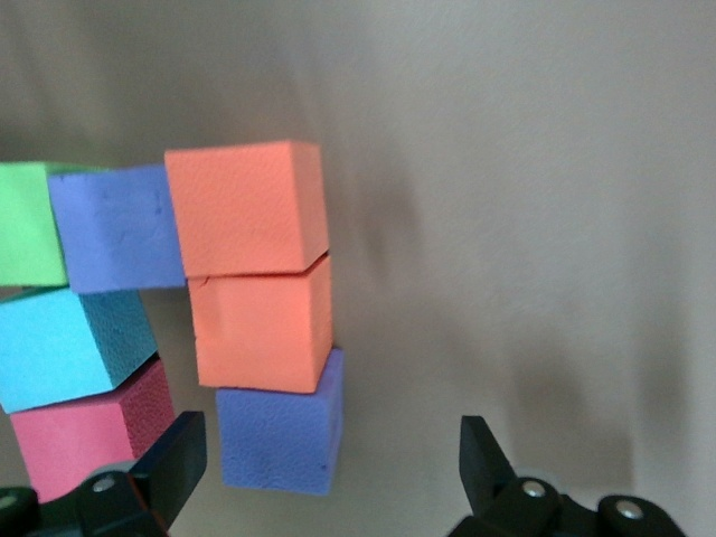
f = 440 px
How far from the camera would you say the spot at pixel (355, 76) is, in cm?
23.5
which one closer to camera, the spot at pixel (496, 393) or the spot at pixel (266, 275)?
spot at pixel (266, 275)
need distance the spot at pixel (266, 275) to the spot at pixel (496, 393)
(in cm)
15.9
